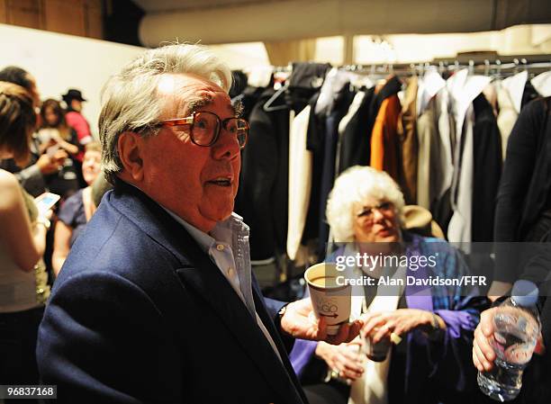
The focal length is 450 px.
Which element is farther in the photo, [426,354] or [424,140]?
[424,140]

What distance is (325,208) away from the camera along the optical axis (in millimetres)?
1964

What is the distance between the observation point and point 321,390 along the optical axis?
4.42 ft

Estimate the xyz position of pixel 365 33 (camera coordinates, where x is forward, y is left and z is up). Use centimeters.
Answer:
(268, -54, 101)

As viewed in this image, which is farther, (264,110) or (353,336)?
(264,110)

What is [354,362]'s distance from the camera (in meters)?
1.24

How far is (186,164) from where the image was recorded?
816 mm

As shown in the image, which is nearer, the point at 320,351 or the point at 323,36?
the point at 320,351

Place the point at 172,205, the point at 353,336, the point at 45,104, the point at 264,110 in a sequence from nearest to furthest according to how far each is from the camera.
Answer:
the point at 172,205 → the point at 353,336 → the point at 45,104 → the point at 264,110

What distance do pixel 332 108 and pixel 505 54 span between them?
2.81 ft

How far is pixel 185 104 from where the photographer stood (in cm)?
82

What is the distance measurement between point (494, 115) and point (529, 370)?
1048mm

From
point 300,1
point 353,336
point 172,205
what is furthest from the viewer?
point 300,1

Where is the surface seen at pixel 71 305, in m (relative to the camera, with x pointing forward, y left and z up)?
(0.69, 0.31, -0.16)

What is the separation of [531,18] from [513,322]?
1247 mm

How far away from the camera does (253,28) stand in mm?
2830

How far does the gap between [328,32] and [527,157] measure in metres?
1.63

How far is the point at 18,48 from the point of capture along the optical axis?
4.33ft

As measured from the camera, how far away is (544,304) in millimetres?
1055

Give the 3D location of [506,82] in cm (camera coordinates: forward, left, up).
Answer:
(181, -93, 48)

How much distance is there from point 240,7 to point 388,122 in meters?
1.46

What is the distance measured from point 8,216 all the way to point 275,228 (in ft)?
3.95

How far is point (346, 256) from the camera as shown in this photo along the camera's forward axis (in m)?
1.23
